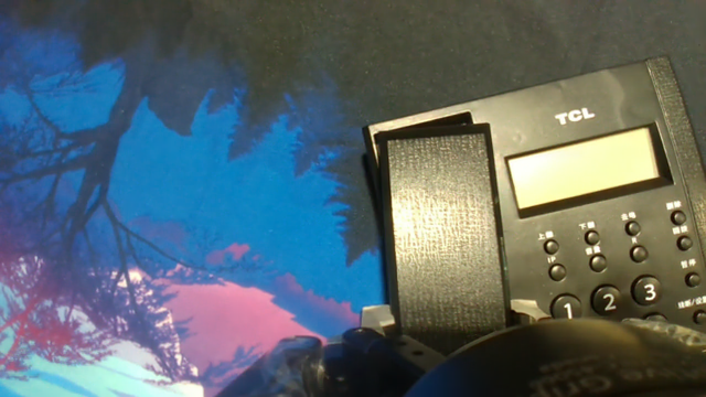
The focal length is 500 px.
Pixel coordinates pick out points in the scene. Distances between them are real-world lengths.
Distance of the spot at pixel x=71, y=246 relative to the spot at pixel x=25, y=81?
106 mm

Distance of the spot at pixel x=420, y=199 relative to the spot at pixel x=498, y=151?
65 mm

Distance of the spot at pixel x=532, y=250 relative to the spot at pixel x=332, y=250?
106 mm

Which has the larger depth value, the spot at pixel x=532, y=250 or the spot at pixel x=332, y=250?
The spot at pixel x=332, y=250

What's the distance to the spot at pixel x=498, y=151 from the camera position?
230 mm

